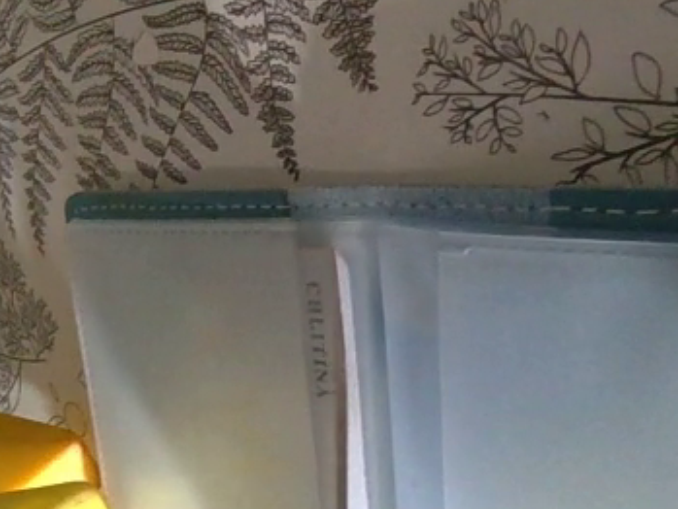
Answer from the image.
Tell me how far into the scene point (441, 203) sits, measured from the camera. Approximately 102 millimeters
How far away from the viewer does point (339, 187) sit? Approximately 114 millimeters
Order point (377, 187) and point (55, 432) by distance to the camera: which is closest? Point (377, 187)
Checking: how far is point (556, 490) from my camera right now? Approximately 94 millimeters
